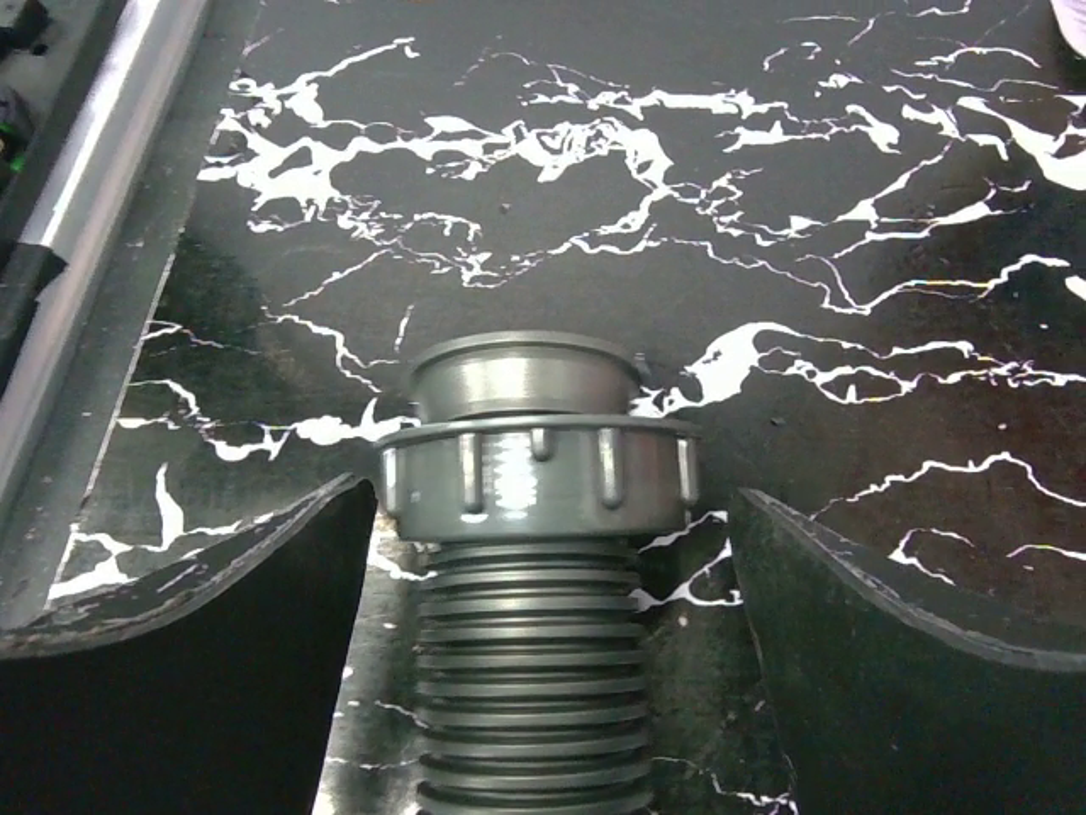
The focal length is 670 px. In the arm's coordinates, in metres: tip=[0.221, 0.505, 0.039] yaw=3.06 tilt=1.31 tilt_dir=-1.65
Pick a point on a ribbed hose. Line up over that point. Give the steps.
Ribbed hose: at (533, 708)
Going straight down, the gripper lands at: (541, 501)
Offset right in the picture ≈ 0.000 m
Offset up in the picture ≈ -0.043 m
Picture right, in the arm's axes = (cos(yaw), sin(yaw)) = (cos(3.06), sin(3.06)) = (-0.997, 0.082)
Picture up, in the arm's axes = (-sin(yaw), cos(yaw)) = (-0.082, -0.997)
Move = offset right × picture right + offset up × picture up = 0.000 × (-0.997, 0.082) + (-0.043) × (-0.082, -0.997) = (0.004, 0.043) m
Goal = tip + move = (0.221, 0.505) + (0.004, 0.043) = (0.225, 0.548) m
Distance to move = √(0.004² + 0.043²) = 0.043 m
Already lined up (within 0.02 m)? 0.043 ≥ 0.02, so no
